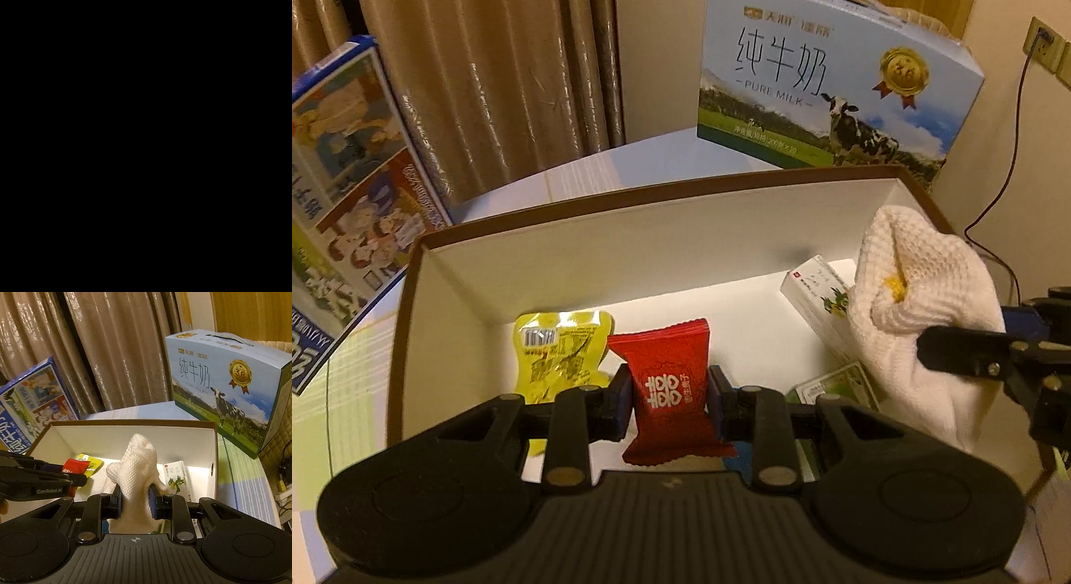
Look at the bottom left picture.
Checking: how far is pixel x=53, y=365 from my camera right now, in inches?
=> It's roughly 14.7 inches from the lens.
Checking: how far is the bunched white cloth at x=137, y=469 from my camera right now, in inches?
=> It's roughly 5.0 inches from the lens.
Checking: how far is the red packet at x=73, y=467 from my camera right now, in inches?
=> It's roughly 9.3 inches from the lens.
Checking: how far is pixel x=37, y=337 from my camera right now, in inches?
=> It's roughly 41.2 inches from the lens.
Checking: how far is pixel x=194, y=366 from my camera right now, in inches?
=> It's roughly 12.8 inches from the lens.
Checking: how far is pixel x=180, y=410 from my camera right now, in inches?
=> It's roughly 18.1 inches from the lens.
